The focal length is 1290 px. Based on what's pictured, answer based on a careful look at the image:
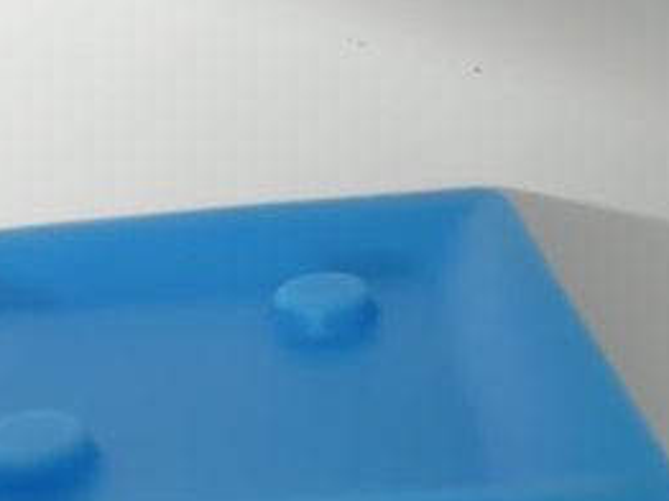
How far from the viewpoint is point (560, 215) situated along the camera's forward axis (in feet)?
0.378

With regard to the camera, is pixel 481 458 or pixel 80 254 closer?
pixel 481 458

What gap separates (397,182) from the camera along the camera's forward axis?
113mm

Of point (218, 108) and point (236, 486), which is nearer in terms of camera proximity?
point (236, 486)

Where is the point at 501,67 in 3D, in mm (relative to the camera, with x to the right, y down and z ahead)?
(14, -16, 110)

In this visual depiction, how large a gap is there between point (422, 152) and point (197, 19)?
23mm

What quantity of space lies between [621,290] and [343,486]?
0.051 m

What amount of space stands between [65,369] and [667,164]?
2.17 inches

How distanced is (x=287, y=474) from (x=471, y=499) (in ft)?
0.037

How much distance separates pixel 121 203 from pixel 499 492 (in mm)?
52

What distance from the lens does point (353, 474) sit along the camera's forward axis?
0.076m

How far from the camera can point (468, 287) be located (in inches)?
3.86

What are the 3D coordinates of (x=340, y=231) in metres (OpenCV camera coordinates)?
(0.001, -0.002, 0.108)

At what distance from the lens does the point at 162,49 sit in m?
0.108

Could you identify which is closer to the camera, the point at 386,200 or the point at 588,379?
the point at 588,379

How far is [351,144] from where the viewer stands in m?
0.112

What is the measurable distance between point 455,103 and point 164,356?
0.116ft

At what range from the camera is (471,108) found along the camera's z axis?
11.1cm

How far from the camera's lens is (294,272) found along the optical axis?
10.4 cm

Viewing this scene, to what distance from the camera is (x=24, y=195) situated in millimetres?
111

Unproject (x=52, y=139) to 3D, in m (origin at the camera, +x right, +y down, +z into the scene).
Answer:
(-0.024, -0.010, 0.110)
